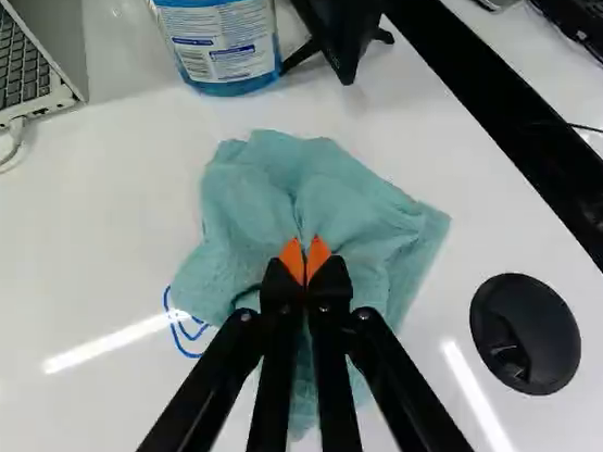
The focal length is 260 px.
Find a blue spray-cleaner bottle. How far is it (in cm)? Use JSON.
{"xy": [215, 32], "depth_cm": 22.7}
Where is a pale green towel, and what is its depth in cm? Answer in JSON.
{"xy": [259, 196], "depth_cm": 22.4}
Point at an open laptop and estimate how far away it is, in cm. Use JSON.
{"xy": [14, 54], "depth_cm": 30.3}
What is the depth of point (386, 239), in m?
0.211
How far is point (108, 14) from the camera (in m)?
0.355
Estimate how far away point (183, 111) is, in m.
0.287
